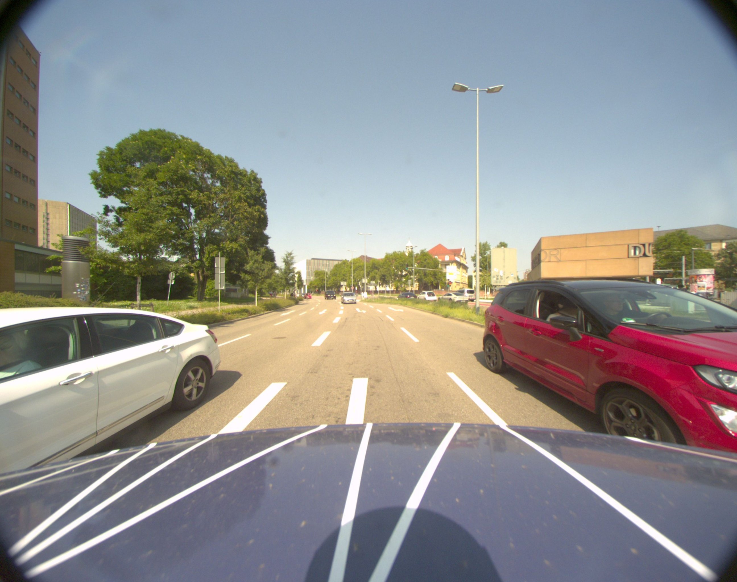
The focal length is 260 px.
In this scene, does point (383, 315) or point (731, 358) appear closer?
point (731, 358)

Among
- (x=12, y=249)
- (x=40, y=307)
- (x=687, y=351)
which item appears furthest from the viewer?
(x=12, y=249)

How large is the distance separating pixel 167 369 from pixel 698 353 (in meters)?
5.29

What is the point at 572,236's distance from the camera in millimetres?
28249

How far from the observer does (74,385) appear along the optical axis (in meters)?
2.21

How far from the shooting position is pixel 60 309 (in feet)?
38.9

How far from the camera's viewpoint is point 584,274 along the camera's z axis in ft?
91.3

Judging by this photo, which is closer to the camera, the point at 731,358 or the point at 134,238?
the point at 731,358

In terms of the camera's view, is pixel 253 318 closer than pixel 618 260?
Yes

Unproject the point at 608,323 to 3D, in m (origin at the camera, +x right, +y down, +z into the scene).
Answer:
(3.20, 0.40, 3.47)

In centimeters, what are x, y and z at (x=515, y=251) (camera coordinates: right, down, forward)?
(633, -182, 1125)

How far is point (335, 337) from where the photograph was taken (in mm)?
9528

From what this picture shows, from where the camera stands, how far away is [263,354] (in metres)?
7.28

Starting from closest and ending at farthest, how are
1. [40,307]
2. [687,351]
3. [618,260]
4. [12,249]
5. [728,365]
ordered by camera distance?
[728,365] < [687,351] < [40,307] < [12,249] < [618,260]

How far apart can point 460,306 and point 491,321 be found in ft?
42.2

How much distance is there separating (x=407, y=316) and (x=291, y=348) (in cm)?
1017

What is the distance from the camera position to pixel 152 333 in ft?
10.5

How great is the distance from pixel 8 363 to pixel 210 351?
2.17 meters

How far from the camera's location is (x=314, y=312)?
71.0ft

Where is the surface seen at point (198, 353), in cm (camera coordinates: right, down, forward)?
(-249, 86, 376)

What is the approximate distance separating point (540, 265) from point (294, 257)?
97.5 feet

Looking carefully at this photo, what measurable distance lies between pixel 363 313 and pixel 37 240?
5375cm

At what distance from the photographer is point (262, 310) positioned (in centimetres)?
2041
